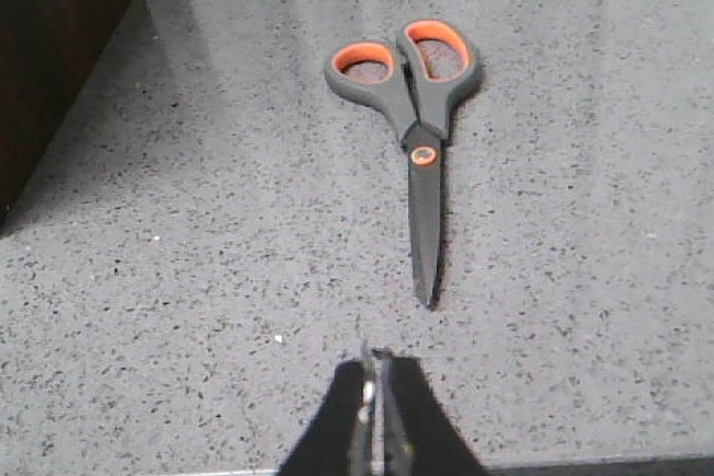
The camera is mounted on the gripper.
Counting only the direction the gripper points, the scissors located at column 418, row 100 is ahead of the jaw tips by 9.9 inches.
Measured against the claw, the scissors located at column 418, row 100 lies right.
